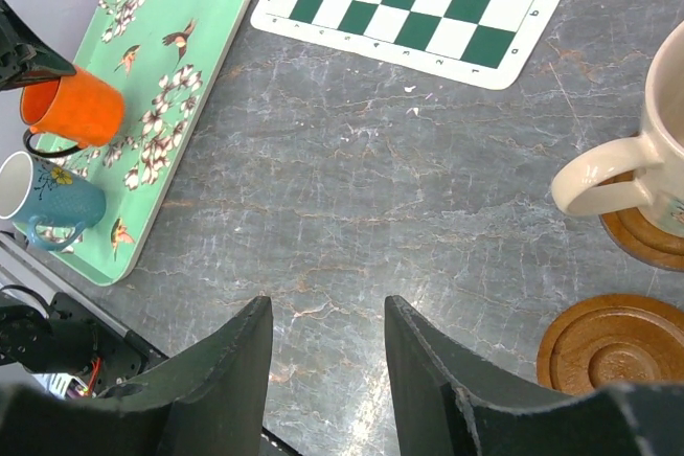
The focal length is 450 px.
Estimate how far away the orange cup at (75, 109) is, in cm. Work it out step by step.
Real size ≈ 11.3 cm
Endpoints: (27, 124), (121, 96)
Size in the image = sqrt((121 - 27)^2 + (124 - 96)^2) = 98 px
Distance from the camera = focal length * real size / size in the image = 450 * 11.3 / 98 = 51.9 cm
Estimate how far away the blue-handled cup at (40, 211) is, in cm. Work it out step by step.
Real size ≈ 9.1 cm
Endpoints: (27, 238), (63, 169)
Size in the image = sqrt((63 - 27)^2 + (238 - 169)^2) = 78 px
Distance from the camera = focal length * real size / size in the image = 450 * 9.1 / 78 = 52.5 cm
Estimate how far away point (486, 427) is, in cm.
5.2
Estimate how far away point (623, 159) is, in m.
0.216
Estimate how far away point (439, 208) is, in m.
0.391
